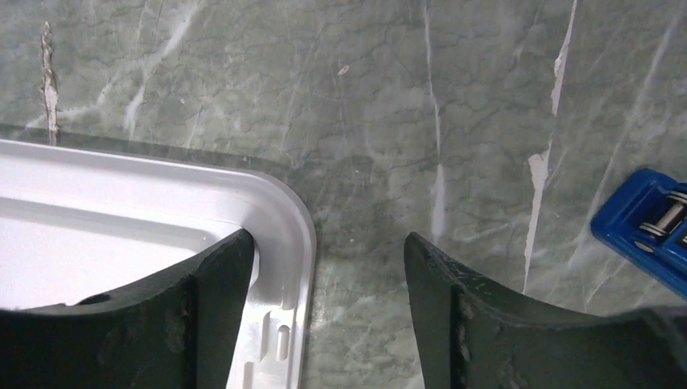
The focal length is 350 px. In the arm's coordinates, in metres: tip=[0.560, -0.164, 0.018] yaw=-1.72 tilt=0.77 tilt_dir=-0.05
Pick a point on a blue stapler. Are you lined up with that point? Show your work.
Blue stapler: pixel (637, 224)
Spot straight below the gripper: (330, 233)
Offset right in the picture ≈ 0.115 m
Offset up in the picture ≈ 0.011 m
Picture right, in the arm's axes = (cos(yaw), sin(yaw)) = (cos(-1.72), sin(-1.72)) = (-0.149, -0.989)
Picture up, in the arm's axes = (-sin(yaw), cos(yaw)) = (0.989, -0.149)
Move = offset right * picture right + offset up * picture up = 0.115 * (-0.149, -0.989) + 0.011 * (0.989, -0.149) = (-0.006, -0.115) m
Goal = tip + move = (0.560, -0.164) + (-0.006, -0.115) = (0.554, -0.279) m
Length of the move = sqrt((-0.006)^2 + (-0.115)^2) = 0.115 m
Lined up (within 0.02 m)? 0.115 >= 0.02, so no
